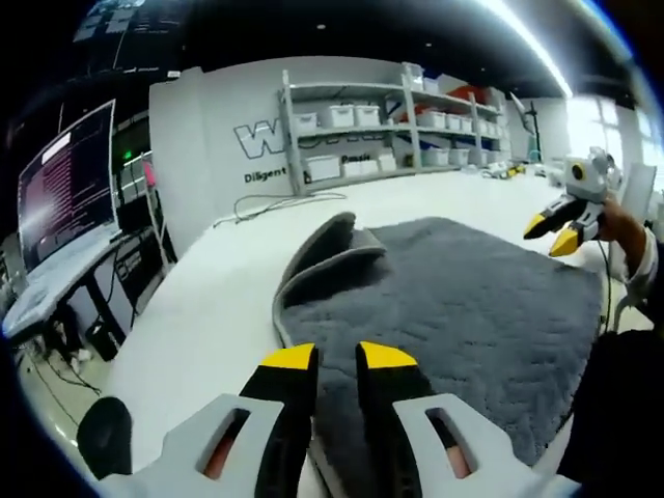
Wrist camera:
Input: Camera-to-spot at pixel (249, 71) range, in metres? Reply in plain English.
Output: Along the camera's viewing axis, the spot at pixel (249, 71) is 2.04 meters out.
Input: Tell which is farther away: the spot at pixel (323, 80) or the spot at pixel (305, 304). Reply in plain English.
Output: Ranking the spot at pixel (323, 80) and the spot at pixel (305, 304) by depth, the farther comes out as the spot at pixel (323, 80).
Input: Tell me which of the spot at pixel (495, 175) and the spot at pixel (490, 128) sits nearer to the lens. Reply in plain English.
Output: Of the spot at pixel (495, 175) and the spot at pixel (490, 128), the shallower in depth is the spot at pixel (495, 175).
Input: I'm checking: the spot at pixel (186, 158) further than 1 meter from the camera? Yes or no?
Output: Yes
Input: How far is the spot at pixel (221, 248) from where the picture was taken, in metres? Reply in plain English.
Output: The distance between the lens and the spot at pixel (221, 248) is 0.49 meters.
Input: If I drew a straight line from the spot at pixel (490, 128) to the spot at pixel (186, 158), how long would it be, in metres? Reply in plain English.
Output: The spot at pixel (490, 128) and the spot at pixel (186, 158) sit about 4.80 meters from each other.
